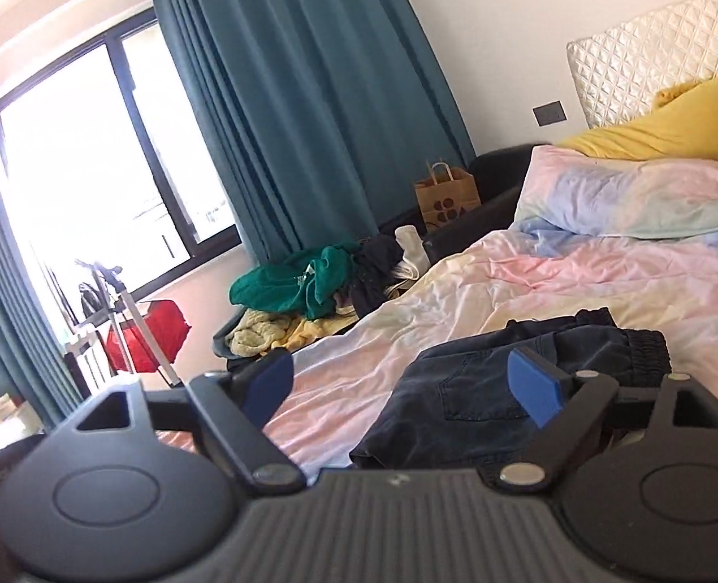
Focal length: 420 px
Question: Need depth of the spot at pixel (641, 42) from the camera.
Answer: roughly 85.6 cm

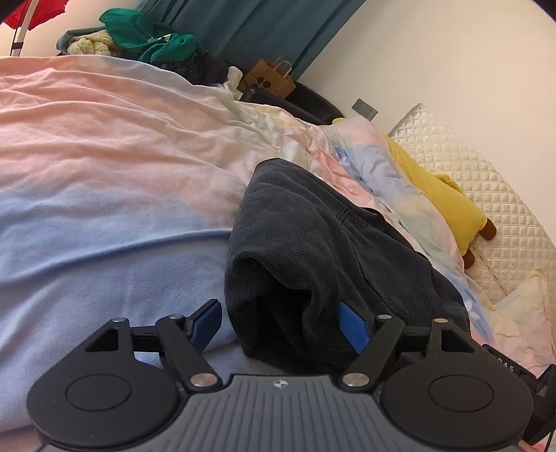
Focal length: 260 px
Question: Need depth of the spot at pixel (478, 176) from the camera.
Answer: roughly 89.1 cm

